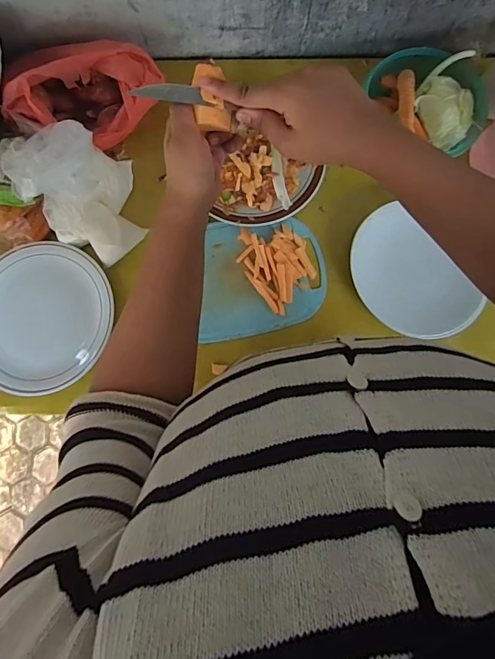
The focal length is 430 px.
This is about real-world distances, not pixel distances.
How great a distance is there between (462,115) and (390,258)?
0.244 m

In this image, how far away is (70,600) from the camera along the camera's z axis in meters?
0.238

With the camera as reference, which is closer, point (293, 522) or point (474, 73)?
point (293, 522)

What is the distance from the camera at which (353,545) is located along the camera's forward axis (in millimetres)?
230

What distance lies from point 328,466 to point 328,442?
14 mm

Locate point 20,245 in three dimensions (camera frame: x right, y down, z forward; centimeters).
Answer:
(-35.9, -13.8, 65.4)

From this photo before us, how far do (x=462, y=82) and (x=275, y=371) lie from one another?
615 mm

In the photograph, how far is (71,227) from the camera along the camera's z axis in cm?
63.3

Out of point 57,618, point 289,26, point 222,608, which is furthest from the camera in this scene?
point 289,26

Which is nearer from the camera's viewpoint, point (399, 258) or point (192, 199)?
point (192, 199)

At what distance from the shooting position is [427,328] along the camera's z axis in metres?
0.630

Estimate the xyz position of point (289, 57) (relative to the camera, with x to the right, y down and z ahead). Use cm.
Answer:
(7.8, -49.2, 69.1)

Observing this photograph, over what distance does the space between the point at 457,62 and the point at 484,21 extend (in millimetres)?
93

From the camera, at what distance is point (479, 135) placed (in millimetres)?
639

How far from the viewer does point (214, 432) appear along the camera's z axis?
28.4cm

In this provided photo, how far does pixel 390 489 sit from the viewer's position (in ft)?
0.805

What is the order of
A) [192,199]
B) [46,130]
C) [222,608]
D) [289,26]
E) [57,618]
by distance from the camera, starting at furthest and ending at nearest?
[289,26], [46,130], [192,199], [57,618], [222,608]

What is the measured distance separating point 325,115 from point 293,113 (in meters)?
0.027

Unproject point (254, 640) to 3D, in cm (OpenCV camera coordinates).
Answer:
(0.1, 11.2, 20.4)

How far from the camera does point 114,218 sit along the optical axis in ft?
2.022

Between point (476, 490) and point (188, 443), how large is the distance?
15.2cm

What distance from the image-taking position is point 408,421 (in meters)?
0.271
